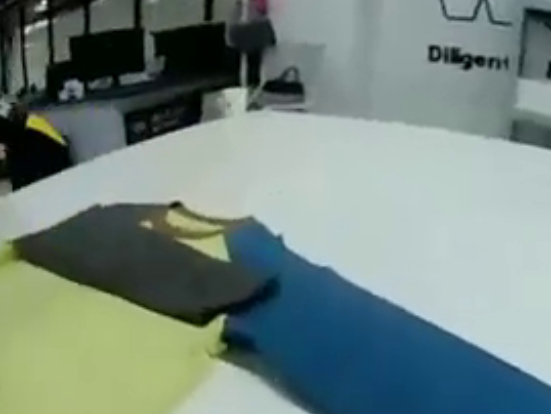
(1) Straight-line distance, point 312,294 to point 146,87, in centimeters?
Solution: roughly 254cm
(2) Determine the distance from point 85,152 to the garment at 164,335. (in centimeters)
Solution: roughly 243cm
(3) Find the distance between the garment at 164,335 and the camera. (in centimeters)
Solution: roughly 31cm
